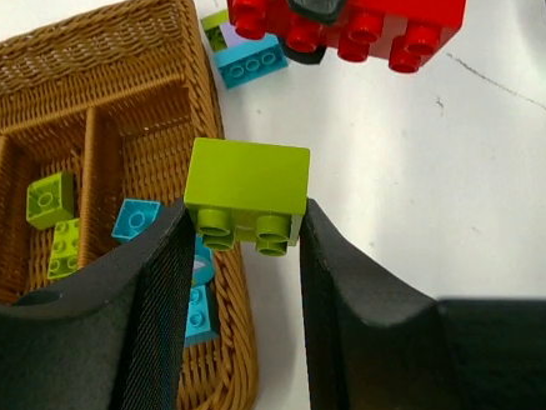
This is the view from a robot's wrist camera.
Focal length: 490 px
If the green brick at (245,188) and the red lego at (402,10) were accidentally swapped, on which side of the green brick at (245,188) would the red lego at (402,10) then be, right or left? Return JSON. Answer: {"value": "left"}
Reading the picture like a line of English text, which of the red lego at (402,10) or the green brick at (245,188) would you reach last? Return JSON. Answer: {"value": "the red lego"}
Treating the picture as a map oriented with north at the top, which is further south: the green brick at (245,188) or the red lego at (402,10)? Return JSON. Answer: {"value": "the green brick"}
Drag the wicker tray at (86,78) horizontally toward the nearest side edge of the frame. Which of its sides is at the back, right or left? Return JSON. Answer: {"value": "right"}
